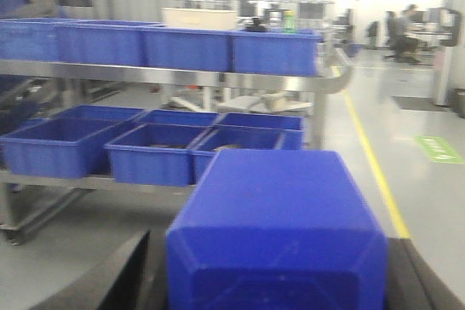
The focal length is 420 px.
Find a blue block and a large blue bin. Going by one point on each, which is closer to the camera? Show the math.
Blue block: at (277, 243), depth ≈ 8.0 cm
Large blue bin: at (146, 156), depth ≈ 170.9 cm
Compare the depths: 8.0 < 170.9
Answer: blue block
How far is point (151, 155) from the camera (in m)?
1.71
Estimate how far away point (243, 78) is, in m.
1.61
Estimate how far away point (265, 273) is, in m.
0.08
